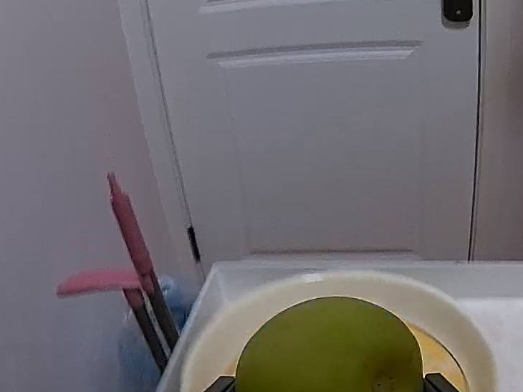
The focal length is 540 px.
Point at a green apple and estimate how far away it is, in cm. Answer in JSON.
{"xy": [329, 382], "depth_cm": 12.6}
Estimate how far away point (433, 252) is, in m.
1.425
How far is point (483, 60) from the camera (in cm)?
111.3
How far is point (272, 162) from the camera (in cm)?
130.4
